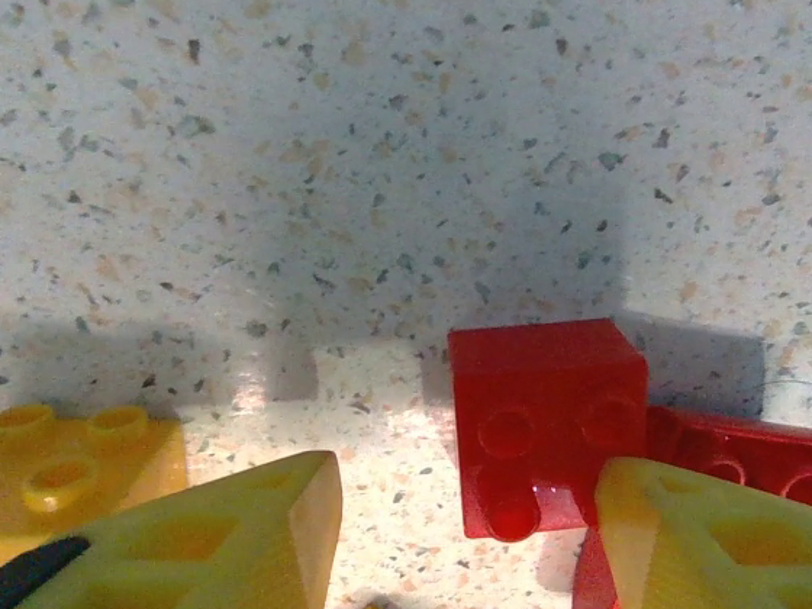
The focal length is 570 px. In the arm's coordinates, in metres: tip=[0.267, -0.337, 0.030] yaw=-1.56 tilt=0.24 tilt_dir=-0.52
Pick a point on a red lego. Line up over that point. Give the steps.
Red lego: pixel (548, 396)
Spot straight below the gripper: (471, 483)
Error right in the image ~ 0.012 m
Error up in the image ~ 0.015 m
Image right, in the arm's axes = (cos(yaw), sin(yaw)) = (cos(-1.56), sin(-1.56)) = (0.011, -1.000)
Image up, in the arm's axes = (-sin(yaw), cos(yaw)) = (1.000, 0.011)
Move = error right * image right + error up * image up = 0.012 * (0.011, -1.000) + 0.015 * (1.000, 0.011) = (0.015, -0.012) m
Target = tip + move = (0.267, -0.337) + (0.015, -0.012) = (0.282, -0.349) m
Distance to move = sqrt(0.015**2 + (-0.012)**2) = 0.019 m
Lined up before the move (within 0.02 m)? 0.019 < 0.02, so yes
